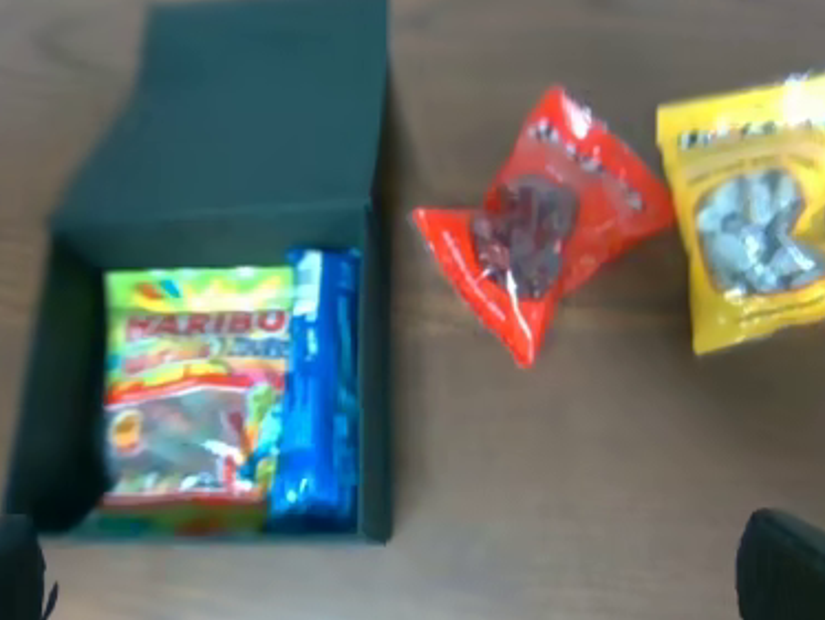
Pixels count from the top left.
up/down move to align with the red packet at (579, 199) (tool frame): down 4.8 cm
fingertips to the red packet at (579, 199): 36.9 cm
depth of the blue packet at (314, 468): 37.7 cm
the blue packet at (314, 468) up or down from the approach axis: down
